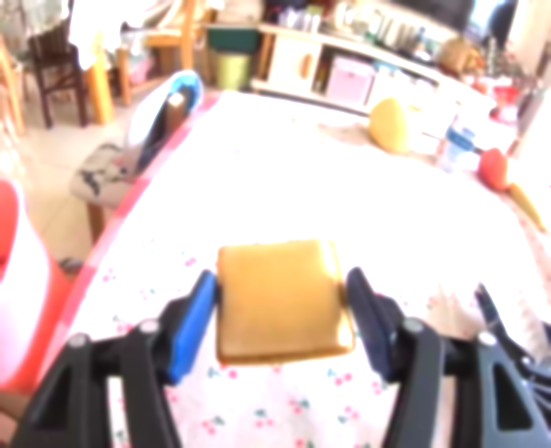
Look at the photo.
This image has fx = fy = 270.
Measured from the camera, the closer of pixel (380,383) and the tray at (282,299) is the tray at (282,299).
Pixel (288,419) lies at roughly 5.3 inches from the camera.
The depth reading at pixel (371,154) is 13.5 inches.
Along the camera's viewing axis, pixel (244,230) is 9.1 inches out.
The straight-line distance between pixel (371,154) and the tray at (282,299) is 11.6 inches.
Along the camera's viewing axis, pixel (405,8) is 40.7 inches out.
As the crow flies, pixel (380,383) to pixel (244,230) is 6.6 inches.
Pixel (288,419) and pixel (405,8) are 72.0 inches apart.
